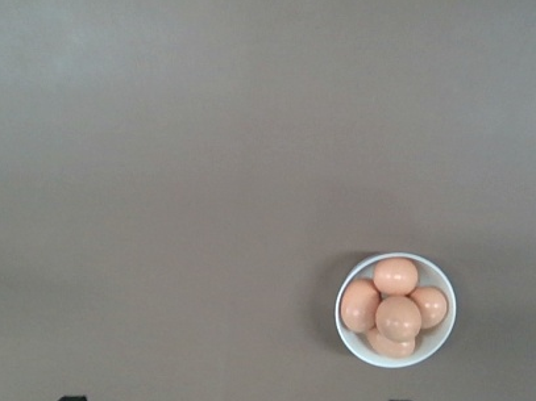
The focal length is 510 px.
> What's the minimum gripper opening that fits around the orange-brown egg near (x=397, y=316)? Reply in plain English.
The estimated width of the orange-brown egg near (x=397, y=316) is 4.2 cm.
